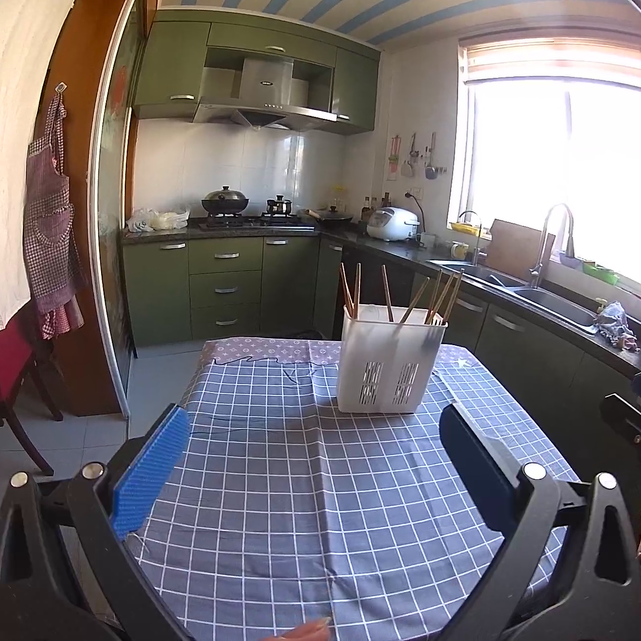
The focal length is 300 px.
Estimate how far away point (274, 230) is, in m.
1.828
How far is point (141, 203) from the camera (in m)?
1.806
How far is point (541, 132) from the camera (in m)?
1.037
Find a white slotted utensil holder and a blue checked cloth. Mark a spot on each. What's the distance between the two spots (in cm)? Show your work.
White slotted utensil holder: pixel (390, 362), depth ≈ 41.3 cm
Blue checked cloth: pixel (316, 473), depth ≈ 33.9 cm
Gap across the image ≈ 16.6 cm
Depth gap = 41.3 - 33.9 = 7.4 cm
Distance = √(gap across the image² + depth gap²) = √(16.6² + 7.4²) = 18.2 cm
